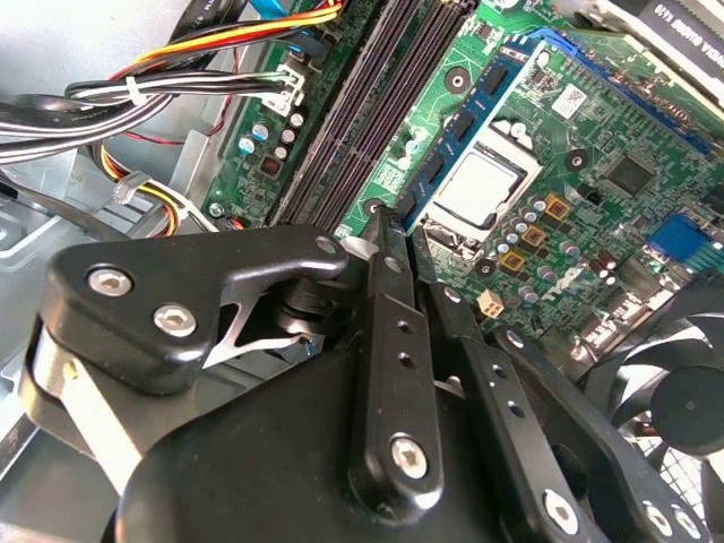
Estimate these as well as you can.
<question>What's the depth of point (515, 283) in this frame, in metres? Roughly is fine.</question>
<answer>It's 0.26 m away.</answer>
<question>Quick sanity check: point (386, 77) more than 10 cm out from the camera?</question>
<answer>yep</answer>
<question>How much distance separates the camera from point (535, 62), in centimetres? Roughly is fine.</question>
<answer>About 20 cm.</answer>
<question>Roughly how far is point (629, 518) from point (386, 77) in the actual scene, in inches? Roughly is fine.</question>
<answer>Roughly 7 in in a straight line.</answer>
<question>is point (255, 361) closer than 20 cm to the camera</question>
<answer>nope</answer>
